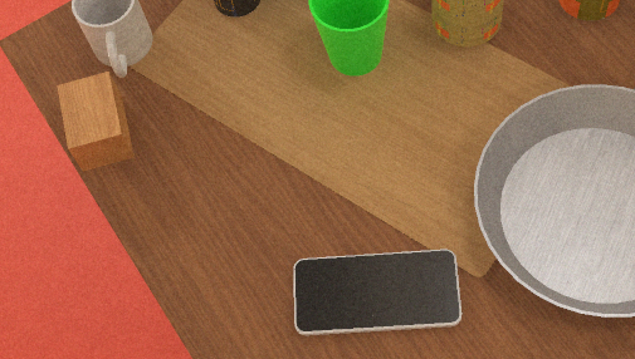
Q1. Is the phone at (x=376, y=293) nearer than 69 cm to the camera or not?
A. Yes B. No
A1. B

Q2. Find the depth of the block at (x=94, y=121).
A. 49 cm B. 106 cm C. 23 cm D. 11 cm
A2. B

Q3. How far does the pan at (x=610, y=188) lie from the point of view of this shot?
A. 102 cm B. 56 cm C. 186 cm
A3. A

